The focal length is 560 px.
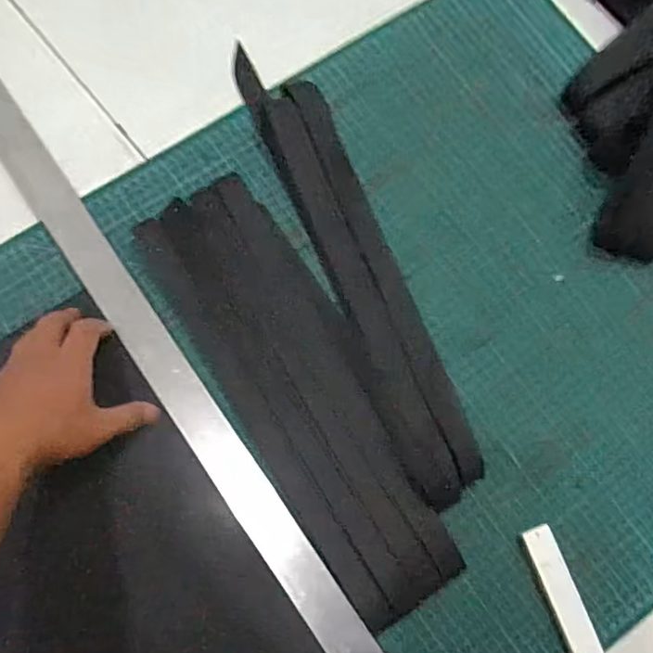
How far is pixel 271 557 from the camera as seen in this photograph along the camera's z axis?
0.449 m

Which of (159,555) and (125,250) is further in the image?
(125,250)

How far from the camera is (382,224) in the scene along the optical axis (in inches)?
21.47

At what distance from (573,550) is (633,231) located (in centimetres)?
30.4

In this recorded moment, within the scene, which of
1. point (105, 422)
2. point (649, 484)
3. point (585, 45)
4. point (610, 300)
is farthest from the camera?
point (585, 45)

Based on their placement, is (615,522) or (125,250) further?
(125,250)

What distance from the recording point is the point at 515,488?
1.552 ft

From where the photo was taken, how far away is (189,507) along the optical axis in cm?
47.1

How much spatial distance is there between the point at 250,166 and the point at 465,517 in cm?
38.1

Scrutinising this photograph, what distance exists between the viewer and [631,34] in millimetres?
584

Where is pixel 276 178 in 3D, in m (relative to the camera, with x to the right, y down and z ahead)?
(-0.046, -0.137, 0.560)

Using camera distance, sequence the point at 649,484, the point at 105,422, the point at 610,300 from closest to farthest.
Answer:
the point at 105,422 < the point at 649,484 < the point at 610,300

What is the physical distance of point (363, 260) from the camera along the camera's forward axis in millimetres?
533

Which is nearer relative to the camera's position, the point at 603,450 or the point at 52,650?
the point at 52,650

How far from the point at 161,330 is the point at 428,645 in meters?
0.354

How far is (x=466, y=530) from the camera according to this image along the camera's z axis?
18.00 inches

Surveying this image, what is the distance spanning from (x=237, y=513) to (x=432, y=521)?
166 mm

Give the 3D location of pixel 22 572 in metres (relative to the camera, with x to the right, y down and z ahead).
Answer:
(-0.244, 0.198, 0.437)

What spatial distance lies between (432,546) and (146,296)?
335 millimetres

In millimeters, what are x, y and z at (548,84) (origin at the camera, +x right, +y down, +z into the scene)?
(222, -237, 591)

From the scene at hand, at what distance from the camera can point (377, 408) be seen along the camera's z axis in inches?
18.69

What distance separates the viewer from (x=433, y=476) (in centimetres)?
46.6

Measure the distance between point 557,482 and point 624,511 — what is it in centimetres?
6.4
